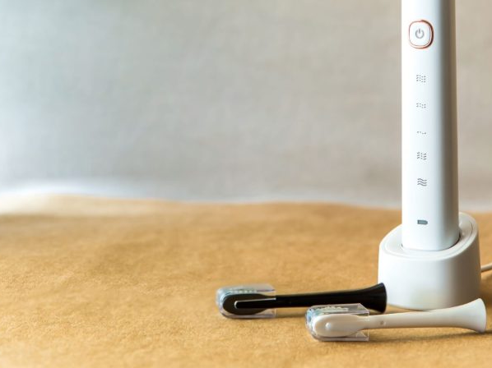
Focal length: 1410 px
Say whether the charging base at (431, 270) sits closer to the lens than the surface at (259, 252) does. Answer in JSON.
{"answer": true}
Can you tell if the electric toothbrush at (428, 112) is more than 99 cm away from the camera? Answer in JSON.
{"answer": false}
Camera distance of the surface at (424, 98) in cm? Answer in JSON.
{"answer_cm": 71.0}
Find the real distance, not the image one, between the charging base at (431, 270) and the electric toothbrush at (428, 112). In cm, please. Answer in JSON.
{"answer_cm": 8.0}
